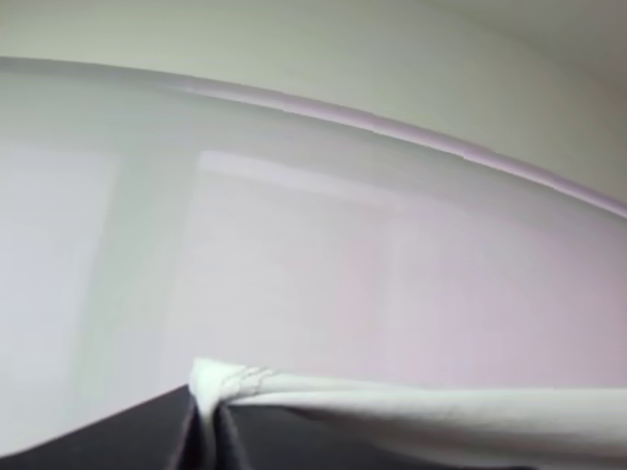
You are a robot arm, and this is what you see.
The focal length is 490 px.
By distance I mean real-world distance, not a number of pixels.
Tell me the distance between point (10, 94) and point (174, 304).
Around 48.0cm.
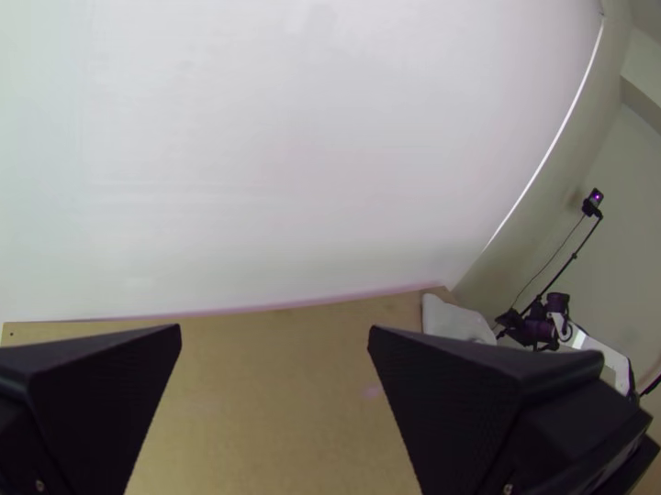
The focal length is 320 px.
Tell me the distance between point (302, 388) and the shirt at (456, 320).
Around 53.1cm.
